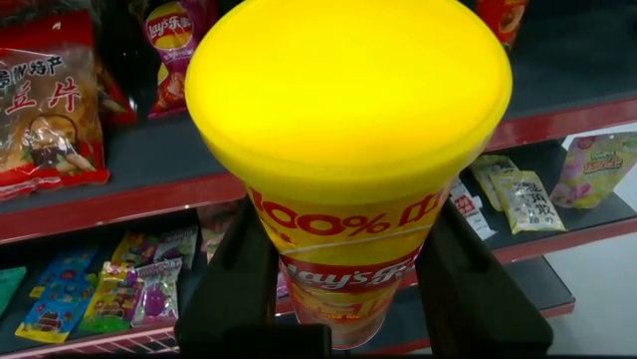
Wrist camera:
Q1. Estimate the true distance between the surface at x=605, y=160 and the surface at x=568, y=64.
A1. The Euclidean distance from the surface at x=605, y=160 to the surface at x=568, y=64 measures 37.0 cm.

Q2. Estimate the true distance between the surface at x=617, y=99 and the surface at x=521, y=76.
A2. The Euclidean distance from the surface at x=617, y=99 to the surface at x=521, y=76 measures 12.9 cm.

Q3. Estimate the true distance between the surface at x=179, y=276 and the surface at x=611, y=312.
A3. The Euclidean distance from the surface at x=179, y=276 to the surface at x=611, y=312 measures 149.5 cm.

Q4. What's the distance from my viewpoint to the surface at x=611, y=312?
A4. The distance between the camera and the surface at x=611, y=312 comes out to 119.9 cm.

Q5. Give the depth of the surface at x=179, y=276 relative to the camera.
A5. The scene depth at the surface at x=179, y=276 is 77.5 cm.

